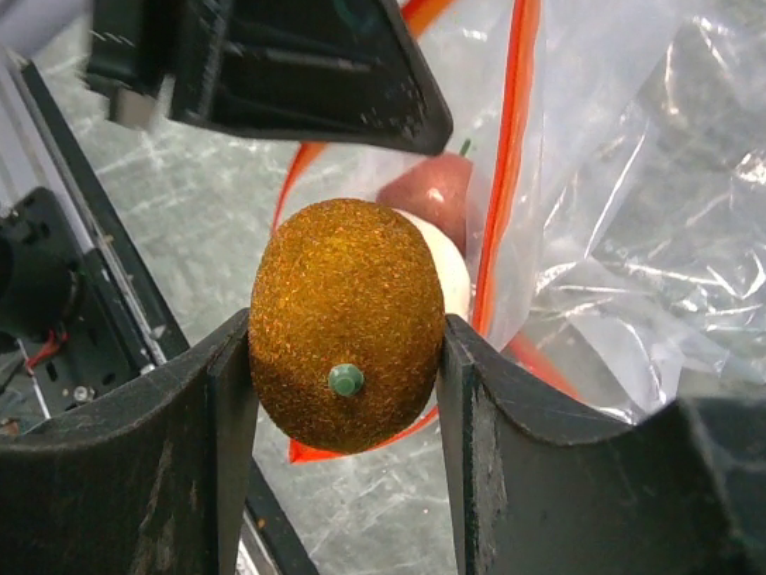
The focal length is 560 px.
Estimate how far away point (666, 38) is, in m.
0.349
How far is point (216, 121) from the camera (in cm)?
14.1
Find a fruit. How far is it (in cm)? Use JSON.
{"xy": [347, 323], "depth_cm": 11.2}
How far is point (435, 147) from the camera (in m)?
0.177
